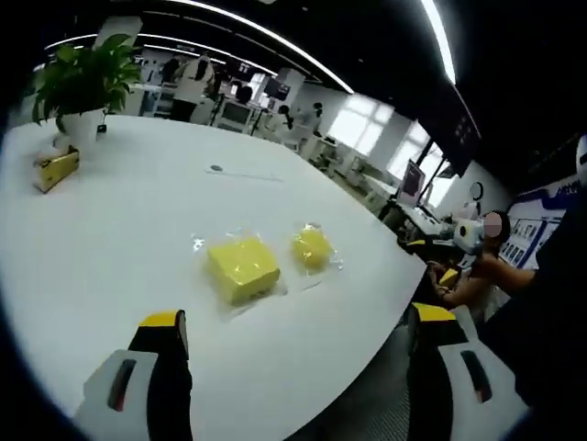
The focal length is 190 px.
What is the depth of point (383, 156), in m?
4.53
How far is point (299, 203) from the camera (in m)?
0.59
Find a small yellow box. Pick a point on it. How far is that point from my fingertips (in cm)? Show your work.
Where the fingertips would meet: pixel (293, 295), depth ≈ 12.4 cm
Small yellow box: pixel (243, 266), depth ≈ 24.2 cm
Forward = object depth - fingertip depth = 24.2 - 12.4 = 11.8 cm
Right of the fingertips ≈ -6.7 cm
Down from the fingertips ≈ 1.0 cm
Distance = √(forward² + right² + down²) = √(11.8² + (-6.7)² + 1.0²) = 13.6 cm
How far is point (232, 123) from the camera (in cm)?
232.7
